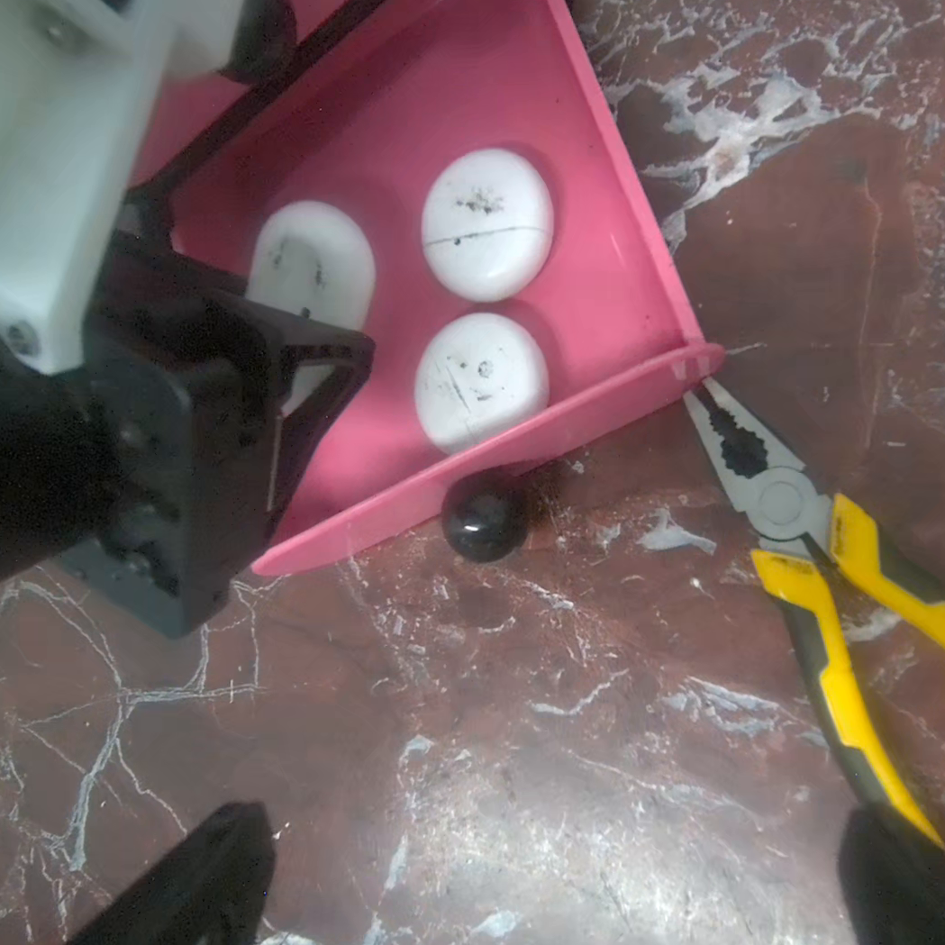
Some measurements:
> The black knob located at column 485, row 519, relative to the gripper: left side or right side?
a. right b. left
b. left
> Is the pliers located at column 814, row 530 sitting left or right of the fingertips?
a. right b. left
a. right
> If the gripper moves 8 in in the direction it points, is it still short of the black knob located at column 485, row 519, or not?
a. Yes b. No
b. No
